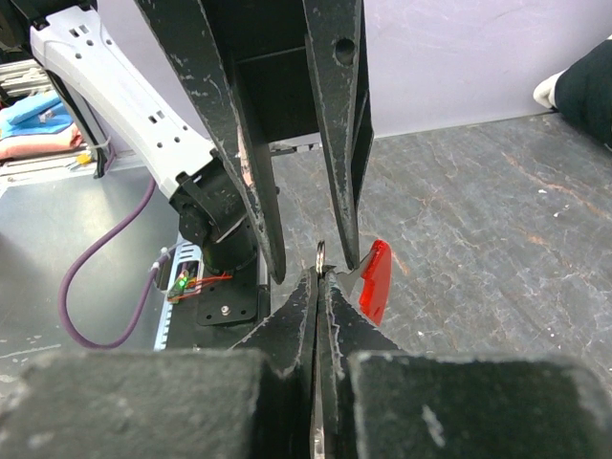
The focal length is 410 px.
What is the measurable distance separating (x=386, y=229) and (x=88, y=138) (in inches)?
21.33

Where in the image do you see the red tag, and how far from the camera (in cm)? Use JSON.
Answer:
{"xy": [375, 278], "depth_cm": 19.2}

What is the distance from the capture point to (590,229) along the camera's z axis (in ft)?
1.628

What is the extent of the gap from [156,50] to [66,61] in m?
0.287

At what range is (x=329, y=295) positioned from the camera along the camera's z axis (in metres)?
0.114

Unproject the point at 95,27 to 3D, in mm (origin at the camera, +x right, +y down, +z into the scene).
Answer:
(-205, -197, 409)

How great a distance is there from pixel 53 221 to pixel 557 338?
706mm

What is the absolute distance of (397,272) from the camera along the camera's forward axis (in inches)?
19.44

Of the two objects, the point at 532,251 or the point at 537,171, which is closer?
the point at 532,251

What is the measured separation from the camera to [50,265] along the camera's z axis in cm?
58.7

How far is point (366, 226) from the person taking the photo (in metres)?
0.557

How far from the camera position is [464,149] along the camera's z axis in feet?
2.112

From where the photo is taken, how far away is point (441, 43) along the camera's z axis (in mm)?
671

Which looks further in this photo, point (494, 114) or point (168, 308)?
point (494, 114)

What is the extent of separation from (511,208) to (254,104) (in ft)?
1.526

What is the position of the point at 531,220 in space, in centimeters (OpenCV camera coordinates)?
(29.2, -1.2, 52.1)

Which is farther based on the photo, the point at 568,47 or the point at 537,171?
the point at 568,47

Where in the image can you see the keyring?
(319,254)

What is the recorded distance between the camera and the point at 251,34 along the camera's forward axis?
15.7 centimetres
